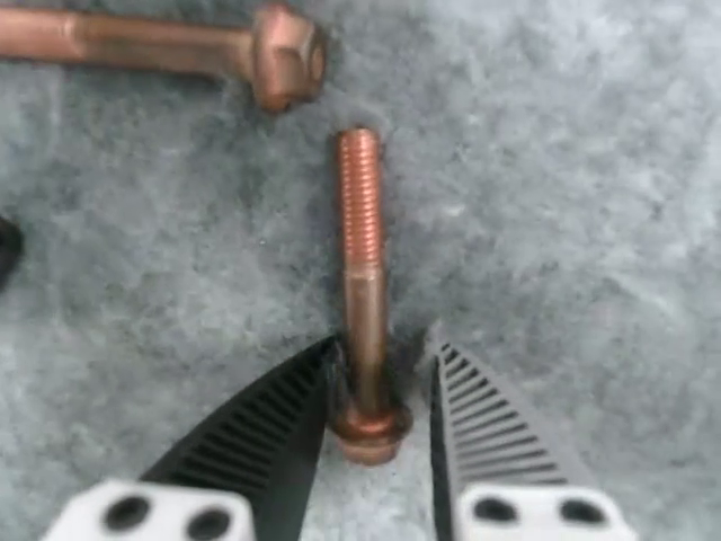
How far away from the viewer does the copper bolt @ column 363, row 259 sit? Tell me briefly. The distance between the lens and the copper bolt @ column 363, row 259 is 10.7 centimeters.
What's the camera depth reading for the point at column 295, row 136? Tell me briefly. Measured from the camera, the point at column 295, row 136 is 10.7 centimeters away.
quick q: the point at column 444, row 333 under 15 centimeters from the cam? yes
